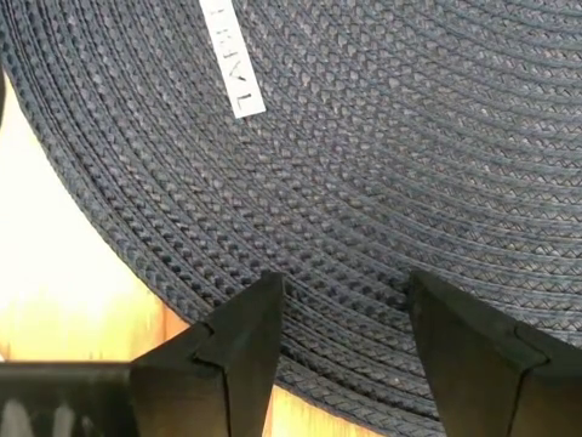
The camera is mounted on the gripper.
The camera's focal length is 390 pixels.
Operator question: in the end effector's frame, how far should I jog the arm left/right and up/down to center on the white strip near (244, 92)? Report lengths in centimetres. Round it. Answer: It's 3 cm left and 5 cm up.
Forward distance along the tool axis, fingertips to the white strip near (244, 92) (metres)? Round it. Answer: Roughly 0.03 m.
